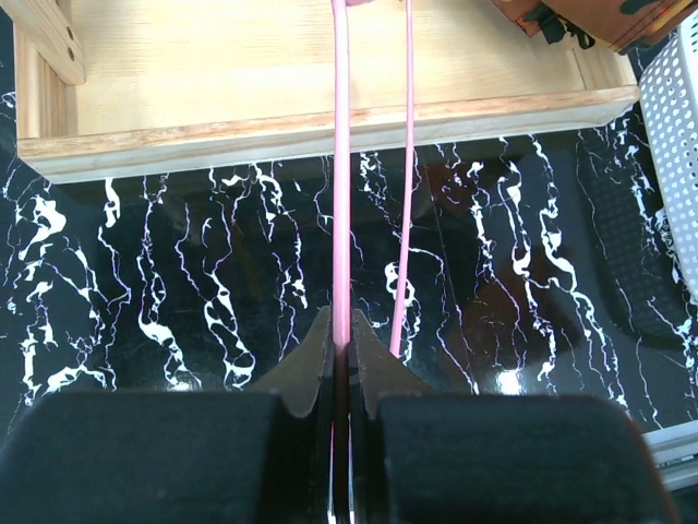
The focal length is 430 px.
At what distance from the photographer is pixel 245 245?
387 mm

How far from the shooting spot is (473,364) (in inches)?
15.43

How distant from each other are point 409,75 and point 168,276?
12.15 inches

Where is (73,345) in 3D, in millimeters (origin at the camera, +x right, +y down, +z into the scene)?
(-229, 66, 348)

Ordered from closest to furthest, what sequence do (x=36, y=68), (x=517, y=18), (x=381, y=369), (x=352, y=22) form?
(x=381, y=369)
(x=36, y=68)
(x=517, y=18)
(x=352, y=22)

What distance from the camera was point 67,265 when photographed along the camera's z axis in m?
0.361

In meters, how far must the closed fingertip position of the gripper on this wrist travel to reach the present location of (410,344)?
0.251

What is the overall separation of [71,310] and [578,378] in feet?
1.511

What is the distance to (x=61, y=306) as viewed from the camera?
1.160 ft

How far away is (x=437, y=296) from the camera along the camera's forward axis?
0.401 meters

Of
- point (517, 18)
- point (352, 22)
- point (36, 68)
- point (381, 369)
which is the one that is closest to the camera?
point (381, 369)

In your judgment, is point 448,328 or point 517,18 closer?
point 448,328

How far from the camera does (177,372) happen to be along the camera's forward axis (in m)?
0.355

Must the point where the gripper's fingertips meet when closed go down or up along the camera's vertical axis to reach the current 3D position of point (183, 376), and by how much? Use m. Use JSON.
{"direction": "down", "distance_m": 0.073}

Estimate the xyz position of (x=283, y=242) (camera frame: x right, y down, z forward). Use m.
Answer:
(-0.062, -0.021, 0.392)

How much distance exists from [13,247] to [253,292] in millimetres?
206

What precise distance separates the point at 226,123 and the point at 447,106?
0.199 meters

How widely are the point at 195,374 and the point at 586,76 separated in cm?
50.0

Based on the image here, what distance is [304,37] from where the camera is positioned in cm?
43.7

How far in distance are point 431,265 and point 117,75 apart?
1.146 feet

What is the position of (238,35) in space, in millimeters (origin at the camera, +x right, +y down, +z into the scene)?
(-114, -233, 426)

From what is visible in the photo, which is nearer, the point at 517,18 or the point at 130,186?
the point at 130,186

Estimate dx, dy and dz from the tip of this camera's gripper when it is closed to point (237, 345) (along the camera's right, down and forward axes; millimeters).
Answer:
(-96, 49, 218)

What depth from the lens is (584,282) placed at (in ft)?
1.397

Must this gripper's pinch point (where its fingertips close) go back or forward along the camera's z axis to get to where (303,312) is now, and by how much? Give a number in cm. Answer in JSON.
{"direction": "forward", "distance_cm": 23.2}

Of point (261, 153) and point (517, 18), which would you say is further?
point (517, 18)

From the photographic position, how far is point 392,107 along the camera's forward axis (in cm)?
38.1
